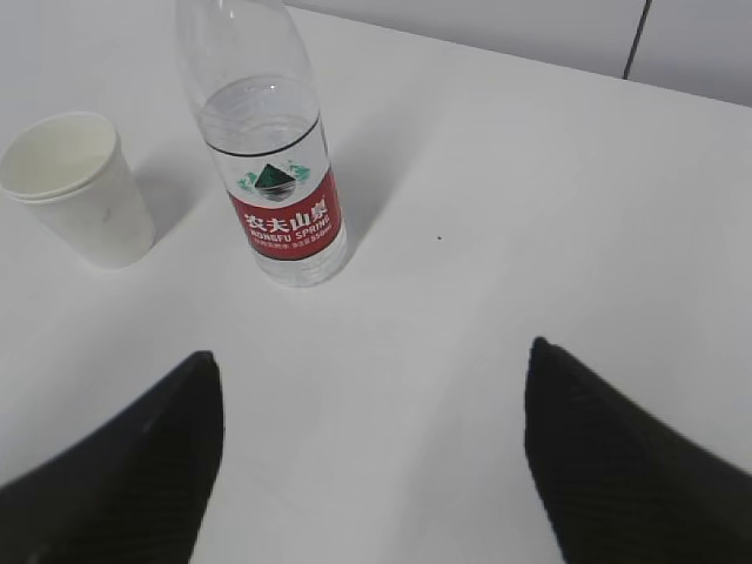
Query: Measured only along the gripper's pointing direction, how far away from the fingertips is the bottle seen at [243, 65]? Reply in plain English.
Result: 17.8 cm along the approach axis.
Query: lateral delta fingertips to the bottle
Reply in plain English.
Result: 5.5 cm to the left to line up with the bottle.
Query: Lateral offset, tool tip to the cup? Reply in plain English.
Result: From here, 19.3 cm to the left.
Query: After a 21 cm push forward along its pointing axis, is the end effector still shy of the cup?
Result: Yep
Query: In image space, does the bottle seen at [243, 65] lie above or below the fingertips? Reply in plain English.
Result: In the photo, the bottle seen at [243, 65] is above the fingertips.
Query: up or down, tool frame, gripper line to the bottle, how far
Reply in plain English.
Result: 4.5 cm up relative to the gripper axis.
